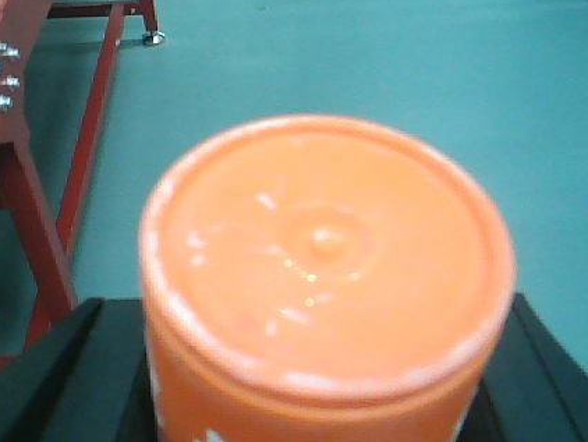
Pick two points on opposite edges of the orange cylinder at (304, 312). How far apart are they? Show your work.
Actual span ~ 4.4 cm
Opposite edges: (145, 312), (506, 312)
Apparent span = 506 - 145 = 361 px
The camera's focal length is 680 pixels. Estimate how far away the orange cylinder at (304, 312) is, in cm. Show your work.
Distance from the camera = focal length * actual span / apparent span = 680 * 4.4 / 361 = 8.3 cm
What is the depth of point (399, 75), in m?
2.080
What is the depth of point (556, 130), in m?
1.880
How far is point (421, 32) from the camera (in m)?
2.278
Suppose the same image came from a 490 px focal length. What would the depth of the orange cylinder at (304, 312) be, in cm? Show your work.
Distance from the camera = focal length * actual span / apparent span = 490 * 4.4 / 361 = 6.0 cm
